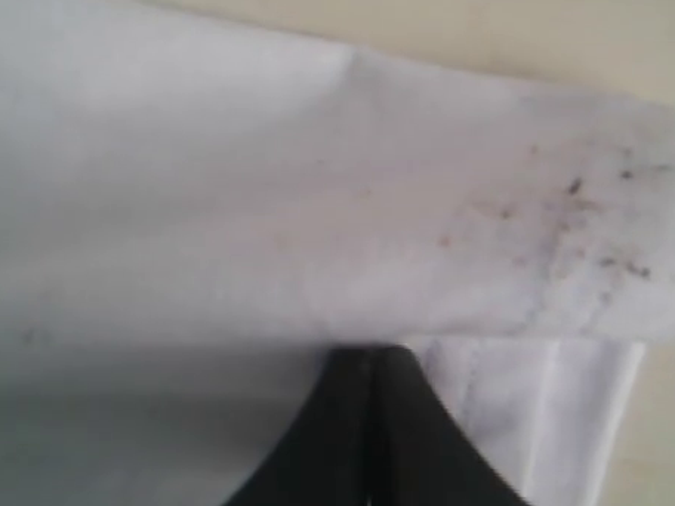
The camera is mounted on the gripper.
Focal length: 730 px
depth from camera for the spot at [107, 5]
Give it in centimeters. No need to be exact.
11 centimeters

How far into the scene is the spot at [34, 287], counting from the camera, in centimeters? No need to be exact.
11 centimeters

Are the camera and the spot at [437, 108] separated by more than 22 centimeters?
No

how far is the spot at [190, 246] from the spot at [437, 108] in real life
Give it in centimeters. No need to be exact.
4 centimeters

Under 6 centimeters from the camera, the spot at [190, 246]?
No

